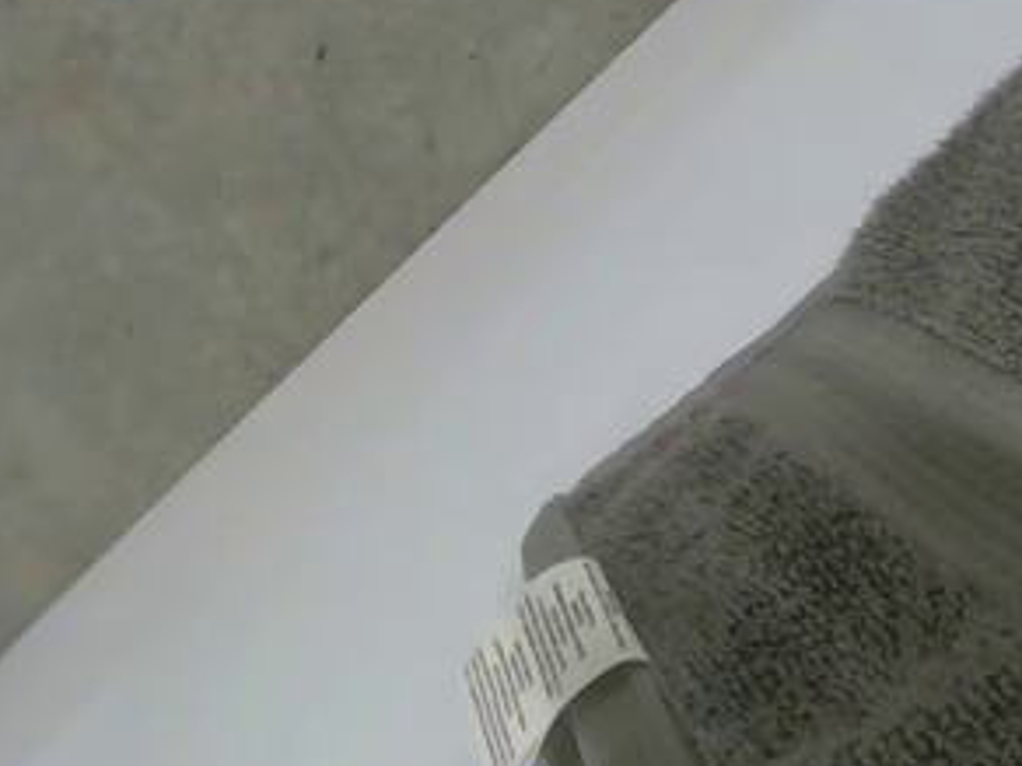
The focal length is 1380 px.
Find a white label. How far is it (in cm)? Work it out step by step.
Pixel: (572, 634)
Edges: (476, 740), (610, 596)
Size in pixels = √((610 - 476)² + (740 - 596)²) = 197 px
Actual size ≈ 4.0 cm
Depth = focal length · actual size / size in pixels = 1380 · 4.0 / 197 = 28.0 cm
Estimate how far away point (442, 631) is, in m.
0.369
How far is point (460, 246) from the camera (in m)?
0.633
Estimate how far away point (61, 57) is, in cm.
61.6
